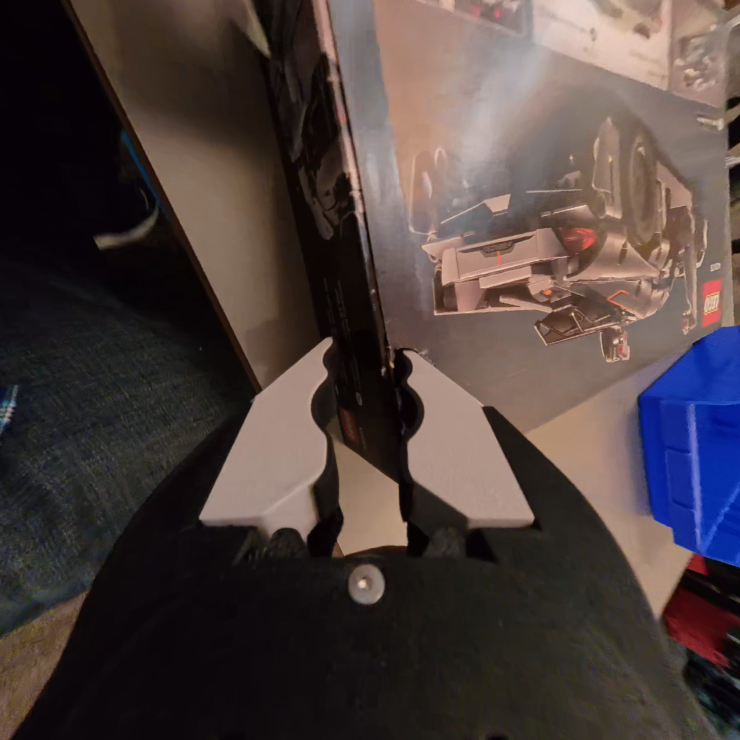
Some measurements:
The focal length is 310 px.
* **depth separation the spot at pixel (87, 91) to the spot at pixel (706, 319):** 11.5 cm
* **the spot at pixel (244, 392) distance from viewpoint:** 21.0 cm
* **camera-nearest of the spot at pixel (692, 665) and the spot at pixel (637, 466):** the spot at pixel (637, 466)
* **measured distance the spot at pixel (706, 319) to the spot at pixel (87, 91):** 48.5 cm
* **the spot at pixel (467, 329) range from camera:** 14.2 cm
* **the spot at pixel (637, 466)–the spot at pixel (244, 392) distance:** 47.5 cm
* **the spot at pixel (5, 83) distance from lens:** 14.7 cm
